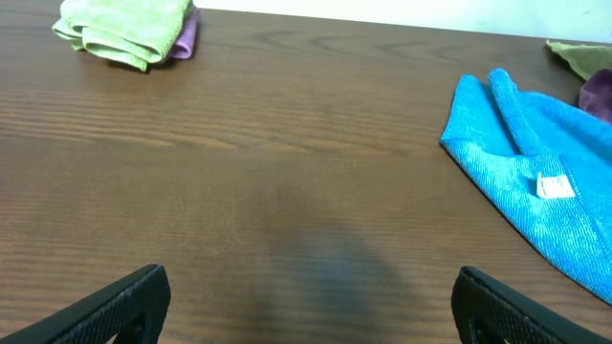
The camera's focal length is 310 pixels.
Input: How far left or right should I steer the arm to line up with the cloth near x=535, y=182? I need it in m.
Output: right 0.220
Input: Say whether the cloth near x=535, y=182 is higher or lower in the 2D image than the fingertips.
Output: higher
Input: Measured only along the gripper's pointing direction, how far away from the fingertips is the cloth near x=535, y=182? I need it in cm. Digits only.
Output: 19.3
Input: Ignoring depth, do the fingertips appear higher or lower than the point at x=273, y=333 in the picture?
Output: higher
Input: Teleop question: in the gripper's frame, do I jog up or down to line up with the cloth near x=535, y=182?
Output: down
